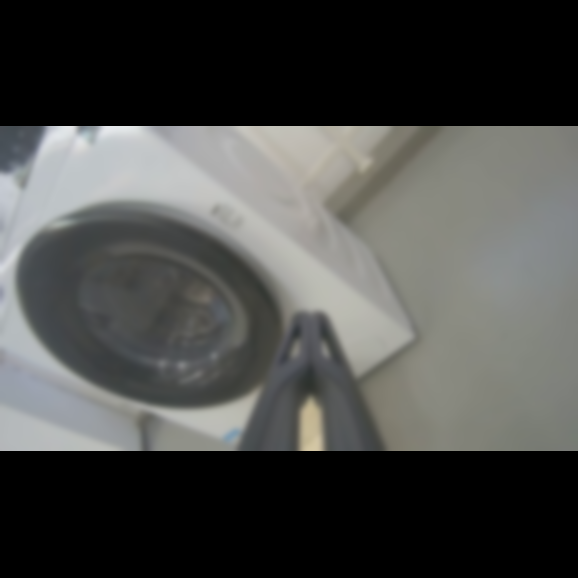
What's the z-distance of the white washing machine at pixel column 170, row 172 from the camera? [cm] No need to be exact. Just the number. 40
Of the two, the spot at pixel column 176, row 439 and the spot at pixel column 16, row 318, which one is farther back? spot at pixel column 176, row 439
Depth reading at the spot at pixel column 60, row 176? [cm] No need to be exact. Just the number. 41
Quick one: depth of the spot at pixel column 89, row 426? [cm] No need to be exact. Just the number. 152
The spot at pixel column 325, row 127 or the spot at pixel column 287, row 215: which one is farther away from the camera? spot at pixel column 325, row 127
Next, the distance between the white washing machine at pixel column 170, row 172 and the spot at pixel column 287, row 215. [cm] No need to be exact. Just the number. 20
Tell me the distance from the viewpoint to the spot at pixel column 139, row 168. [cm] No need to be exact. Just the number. 40
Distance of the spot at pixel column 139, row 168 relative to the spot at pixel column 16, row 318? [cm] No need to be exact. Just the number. 42
